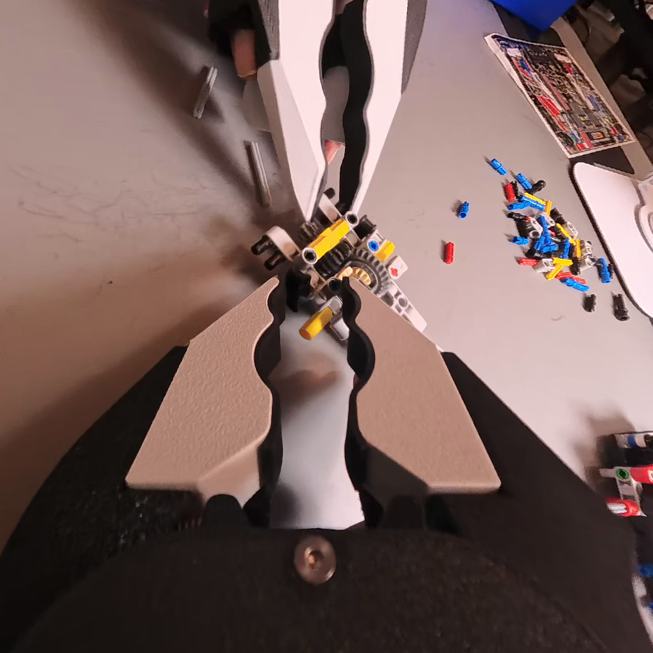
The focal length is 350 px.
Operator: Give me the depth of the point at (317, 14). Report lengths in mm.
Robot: It's 131mm away.
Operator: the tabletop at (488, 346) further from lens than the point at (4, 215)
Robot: yes
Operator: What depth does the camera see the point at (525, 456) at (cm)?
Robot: Estimated at 7.0cm.
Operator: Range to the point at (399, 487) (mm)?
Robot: The camera is 70mm from the point at (399, 487).
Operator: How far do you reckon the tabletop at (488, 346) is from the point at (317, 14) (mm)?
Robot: I get 186mm.
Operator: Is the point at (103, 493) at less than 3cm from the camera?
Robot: no
